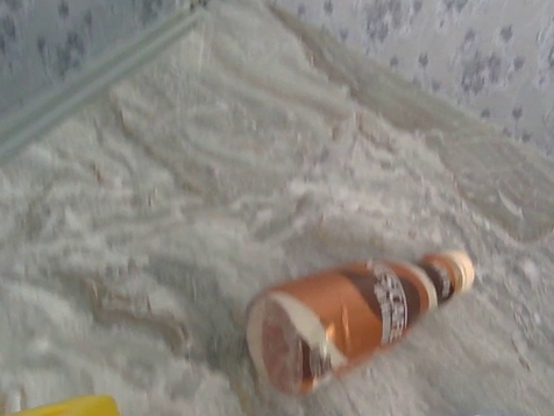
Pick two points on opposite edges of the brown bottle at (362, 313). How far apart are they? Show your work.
Physical size ≈ 5.1 cm
Endpoints: (338, 268), (381, 349)
Apparent size = sqrt((381 - 338)^2 + (349 - 268)^2) = 92 px
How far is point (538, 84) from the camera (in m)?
0.462
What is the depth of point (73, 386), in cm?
23.1
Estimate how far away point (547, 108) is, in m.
0.477
